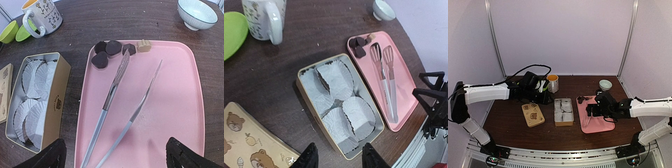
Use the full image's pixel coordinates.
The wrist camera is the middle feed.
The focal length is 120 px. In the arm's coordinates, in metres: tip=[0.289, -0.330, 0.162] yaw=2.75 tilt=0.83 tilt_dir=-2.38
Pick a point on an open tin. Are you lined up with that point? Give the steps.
Open tin: pixel (306, 94)
Where the gripper would land if it went straight down: (310, 134)
Offset right in the picture ≈ -0.018 m
Offset up in the picture ≈ 0.072 m
Picture right, in the arm's axes = (cos(yaw), sin(yaw)) = (cos(2.75), sin(2.75)) = (-0.924, 0.382)
Picture up, in the arm's axes = (-sin(yaw), cos(yaw)) = (-0.382, -0.924)
Move = offset right × picture right + offset up × picture up = -0.018 × (-0.924, 0.382) + 0.072 × (-0.382, -0.924) = (-0.011, -0.073) m
Goal = tip + move = (0.289, -0.330) + (-0.011, -0.073) = (0.278, -0.403) m
Length of the move = √((-0.011)² + (-0.073)²) = 0.074 m
Lined up (within 0.02 m)? 0.074 ≥ 0.02, so no
